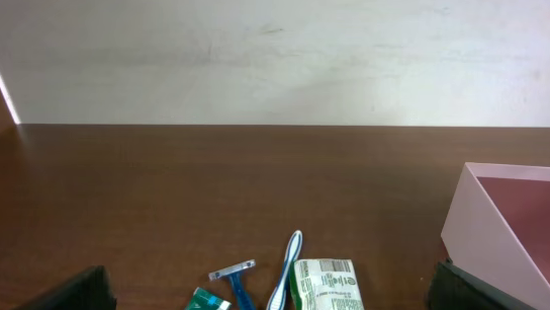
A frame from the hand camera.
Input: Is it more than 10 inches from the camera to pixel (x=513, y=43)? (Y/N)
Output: Y
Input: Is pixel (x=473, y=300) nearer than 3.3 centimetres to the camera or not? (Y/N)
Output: N
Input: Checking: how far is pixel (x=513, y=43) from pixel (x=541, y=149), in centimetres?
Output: 18.1 centimetres
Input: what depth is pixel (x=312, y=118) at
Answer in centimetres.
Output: 62.9 centimetres
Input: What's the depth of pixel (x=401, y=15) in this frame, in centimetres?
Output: 53.4 centimetres
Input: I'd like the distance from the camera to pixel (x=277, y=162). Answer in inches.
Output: 19.9 inches
